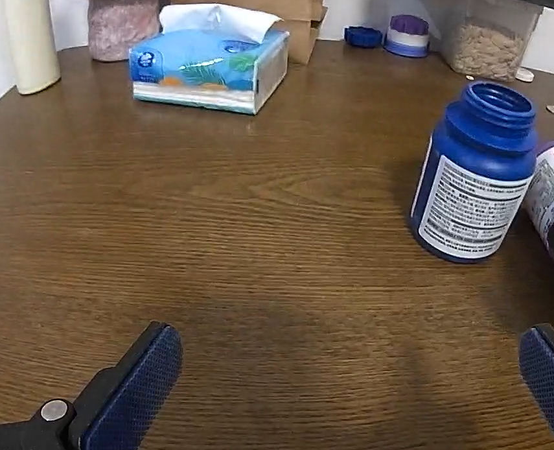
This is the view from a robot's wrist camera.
- The spot at pixel x=403, y=41 — depth? Measure in centimetres. Tell me briefly.
- It's about 47.4 cm away.
- 100 cm — is the spot at pixel x=538, y=74 closer than that to the camera? Write 1 for yes and 0 for no.
- 1
- Tell me the distance from the viewpoint to the spot at pixel x=218, y=163. Measure in centimetres. Tell me briefly.
- About 29.6 cm from the camera.
- How far does the camera sit from the spot at pixel x=33, y=382? Measure in centimetres. Tell me briefly.
- Somewhere near 16.8 cm.
- Where along the depth axis is the spot at pixel x=487, y=116, counting from the camera? Measure in centimetres. Tell me briefly.
- 17.0 cm, roughly.
